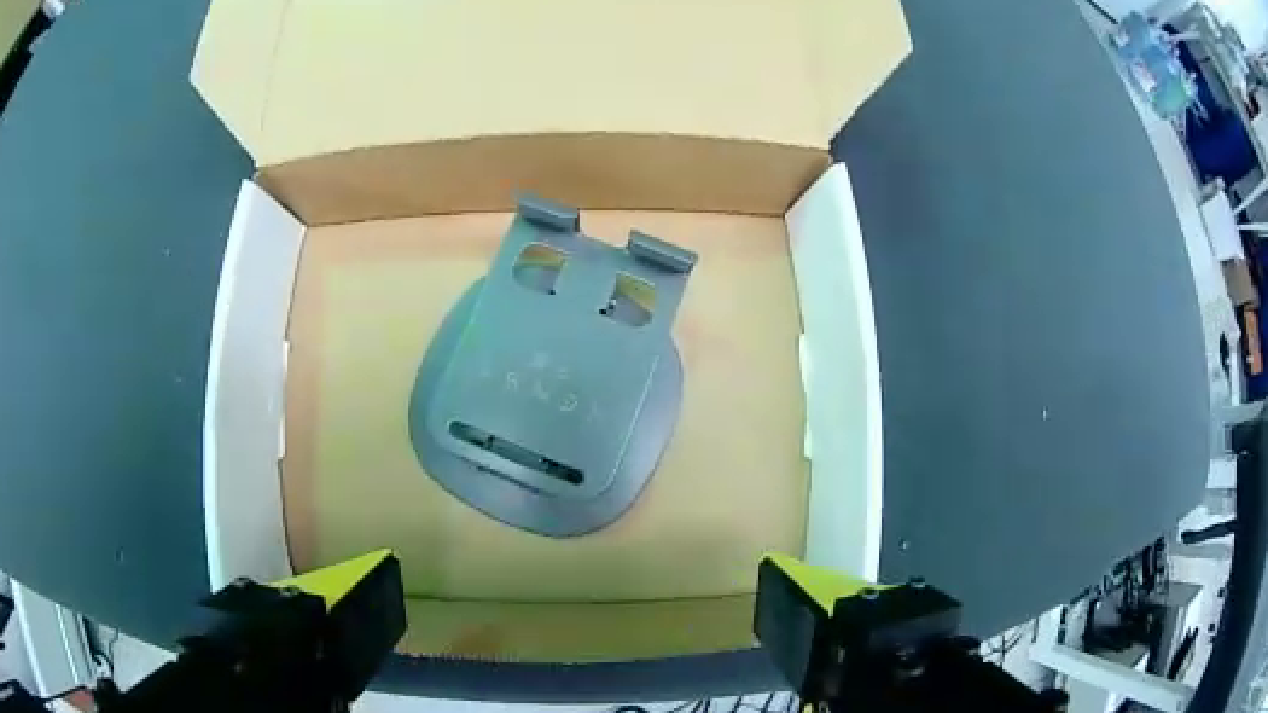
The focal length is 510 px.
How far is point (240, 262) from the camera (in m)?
0.137
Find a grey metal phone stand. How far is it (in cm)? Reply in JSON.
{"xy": [542, 392], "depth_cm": 14.5}
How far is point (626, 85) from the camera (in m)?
0.133
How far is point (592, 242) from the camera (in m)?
0.152
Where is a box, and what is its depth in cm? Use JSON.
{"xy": [245, 392], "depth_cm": 14.3}
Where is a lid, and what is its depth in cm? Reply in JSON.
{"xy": [556, 27], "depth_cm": 13.1}
